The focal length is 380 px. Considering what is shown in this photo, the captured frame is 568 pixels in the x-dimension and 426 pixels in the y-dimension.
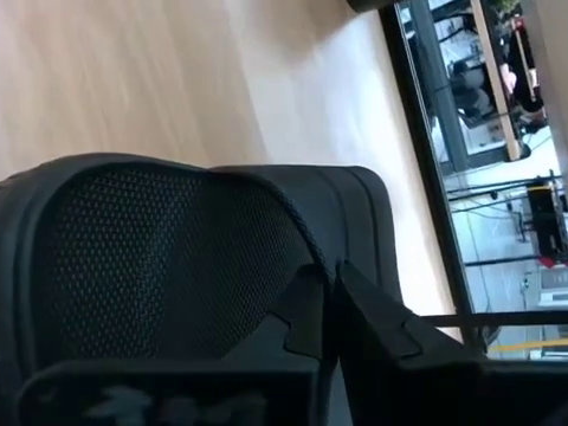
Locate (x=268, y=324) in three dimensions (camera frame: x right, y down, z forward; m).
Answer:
(-0.003, 0.020, 0.069)

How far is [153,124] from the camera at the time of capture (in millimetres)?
168

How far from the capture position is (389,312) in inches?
2.87

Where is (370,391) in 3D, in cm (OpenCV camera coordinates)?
(1.6, 3.2, 6.8)

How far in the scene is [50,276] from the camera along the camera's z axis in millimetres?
81

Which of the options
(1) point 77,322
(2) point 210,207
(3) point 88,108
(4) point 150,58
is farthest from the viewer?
(4) point 150,58

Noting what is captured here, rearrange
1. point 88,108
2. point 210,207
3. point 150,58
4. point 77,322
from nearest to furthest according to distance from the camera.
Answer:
point 77,322 → point 210,207 → point 88,108 → point 150,58

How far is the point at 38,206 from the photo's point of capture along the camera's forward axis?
8.1 centimetres

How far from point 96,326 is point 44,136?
7.5 centimetres

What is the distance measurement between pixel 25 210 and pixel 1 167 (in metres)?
0.05

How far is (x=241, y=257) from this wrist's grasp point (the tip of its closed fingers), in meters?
0.03

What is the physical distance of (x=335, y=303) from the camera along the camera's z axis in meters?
0.09

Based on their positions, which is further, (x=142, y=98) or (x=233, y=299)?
(x=142, y=98)

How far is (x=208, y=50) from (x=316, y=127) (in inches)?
4.37

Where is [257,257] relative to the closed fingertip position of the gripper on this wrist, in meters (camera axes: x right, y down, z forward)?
(-0.021, -0.005, 0.016)

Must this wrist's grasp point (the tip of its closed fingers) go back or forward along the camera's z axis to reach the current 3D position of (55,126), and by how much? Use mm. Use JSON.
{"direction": "forward", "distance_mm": 24}

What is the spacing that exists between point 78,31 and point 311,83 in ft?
0.61

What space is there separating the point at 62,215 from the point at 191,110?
11.7 cm

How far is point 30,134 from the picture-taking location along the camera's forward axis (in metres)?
0.13

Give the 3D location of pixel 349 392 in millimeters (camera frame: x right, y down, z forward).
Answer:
(14, 39, 83)

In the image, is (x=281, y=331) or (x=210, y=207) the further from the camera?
(x=210, y=207)

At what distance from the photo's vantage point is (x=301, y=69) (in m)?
0.29

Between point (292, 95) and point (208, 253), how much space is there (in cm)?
18.7

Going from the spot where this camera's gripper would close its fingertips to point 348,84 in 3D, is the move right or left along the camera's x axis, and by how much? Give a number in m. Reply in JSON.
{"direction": "right", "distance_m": 0.050}

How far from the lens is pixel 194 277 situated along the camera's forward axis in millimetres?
114

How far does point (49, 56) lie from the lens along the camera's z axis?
0.14m
